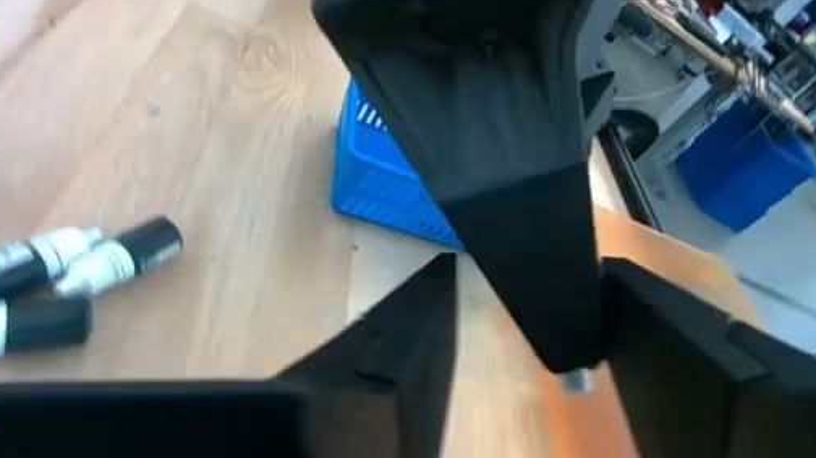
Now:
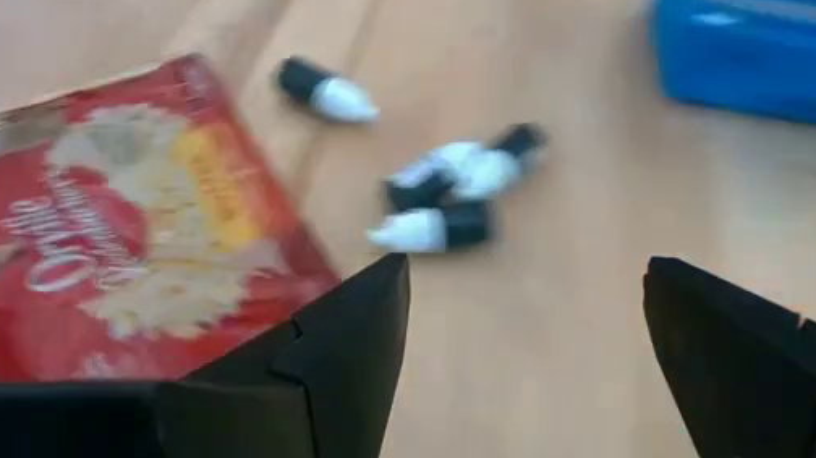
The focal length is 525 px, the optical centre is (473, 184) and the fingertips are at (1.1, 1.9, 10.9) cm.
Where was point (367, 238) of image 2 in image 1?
out of view
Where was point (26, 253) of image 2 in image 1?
out of view
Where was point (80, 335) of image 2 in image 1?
out of view
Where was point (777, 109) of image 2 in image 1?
[410, 229]
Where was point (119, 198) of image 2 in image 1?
out of view
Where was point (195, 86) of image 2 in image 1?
out of view
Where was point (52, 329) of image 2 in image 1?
out of view
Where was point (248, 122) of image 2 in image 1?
out of view
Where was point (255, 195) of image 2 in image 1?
out of view
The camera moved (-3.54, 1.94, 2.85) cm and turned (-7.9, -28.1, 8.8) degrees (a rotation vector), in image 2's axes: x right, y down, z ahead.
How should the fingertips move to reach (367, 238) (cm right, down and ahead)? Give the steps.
Match in image 1: out of view, so can't triangulate
Depth ≈ 21.1 cm
Right of the camera = (x − centre x) × depth / focal length = (367 − 473) × 21.1 / 525 = -4.3 cm
Down from the camera = (y − centre y) × depth / focal length = (238 − 184) × 21.1 / 525 = 2.2 cm
Offset = (right, down, depth) − fingertips = (-4.3, 2.2, 21.1) − (1.1, 1.9, 10.9) = (-5.4, 0.3, 10.2) cm
If I closed now, would that point be between the fingertips? no
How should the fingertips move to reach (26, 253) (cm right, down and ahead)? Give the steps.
Match in image 1: out of view, so can't triangulate
Depth ≈ 17.4 cm
Right of the camera ≈ -15.0 cm
Down from the camera ≈ 2.3 cm
Offset = (right, down, depth) − fingertips = (-15.0, 2.3, 17.4) − (1.1, 1.9, 10.9) = (-16.1, 0.4, 6.5) cm
If I closed now, would that point be between the fingertips? no
